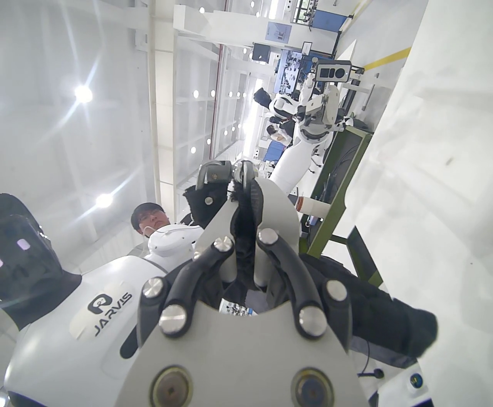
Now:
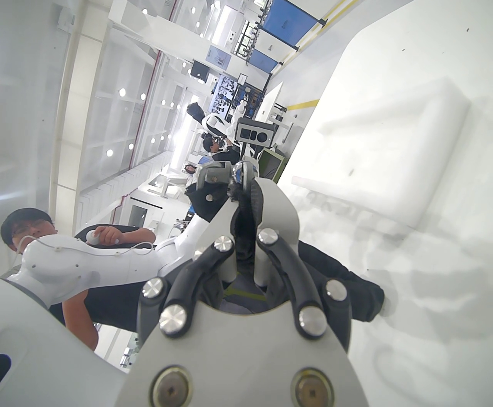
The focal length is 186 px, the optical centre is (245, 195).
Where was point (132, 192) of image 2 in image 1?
hidden
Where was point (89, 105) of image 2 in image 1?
[172, 112]
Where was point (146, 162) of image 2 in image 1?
[222, 154]
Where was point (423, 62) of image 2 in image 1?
out of view
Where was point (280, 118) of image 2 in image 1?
[357, 82]
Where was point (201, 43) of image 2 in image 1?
[258, 23]
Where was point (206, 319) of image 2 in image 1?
on the gripper
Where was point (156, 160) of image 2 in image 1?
[230, 150]
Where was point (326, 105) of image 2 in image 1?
[416, 67]
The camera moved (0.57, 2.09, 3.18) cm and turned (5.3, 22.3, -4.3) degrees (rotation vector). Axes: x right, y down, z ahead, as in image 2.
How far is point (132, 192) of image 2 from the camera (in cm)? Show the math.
Same point in image 1: hidden, so can't triangulate
Estimated depth ≈ 539.5 cm
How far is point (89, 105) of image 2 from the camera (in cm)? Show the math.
Same point in image 1: (172, 112)
Lens distortion: too large to triangulate
Estimated depth ≈ 306.4 cm
